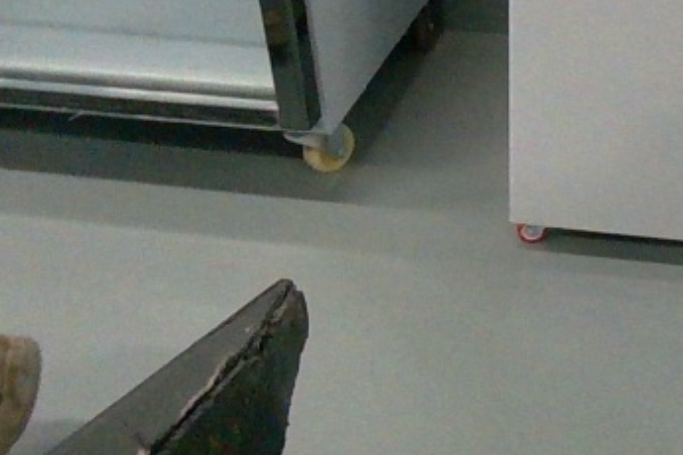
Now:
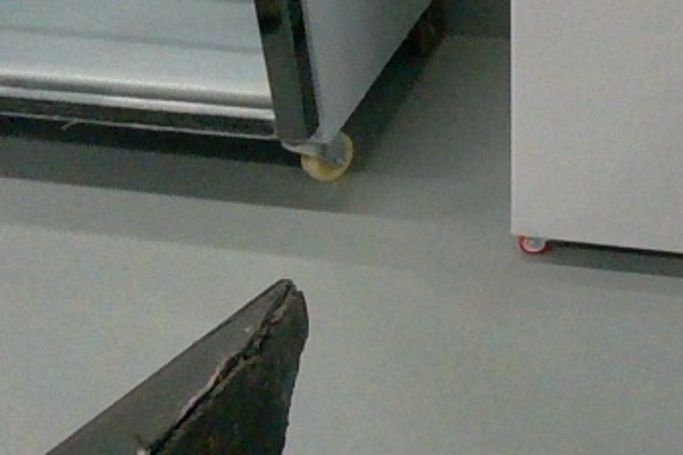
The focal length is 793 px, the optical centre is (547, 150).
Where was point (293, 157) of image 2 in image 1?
[295, 148]
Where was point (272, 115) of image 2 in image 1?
[275, 106]
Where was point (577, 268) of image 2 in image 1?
[573, 256]
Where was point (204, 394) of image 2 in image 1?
on the gripper
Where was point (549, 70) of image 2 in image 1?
[546, 60]
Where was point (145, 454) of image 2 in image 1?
on the gripper
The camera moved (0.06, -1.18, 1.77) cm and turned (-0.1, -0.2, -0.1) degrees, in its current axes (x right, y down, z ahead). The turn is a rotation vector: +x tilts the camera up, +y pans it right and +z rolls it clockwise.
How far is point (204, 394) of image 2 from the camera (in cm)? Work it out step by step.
Match in image 1: it moves with the camera, so can't triangulate
Depth ≈ 7.6 cm
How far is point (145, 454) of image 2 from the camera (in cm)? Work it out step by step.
Match in image 1: it moves with the camera, so can't triangulate
Depth ≈ 6.8 cm
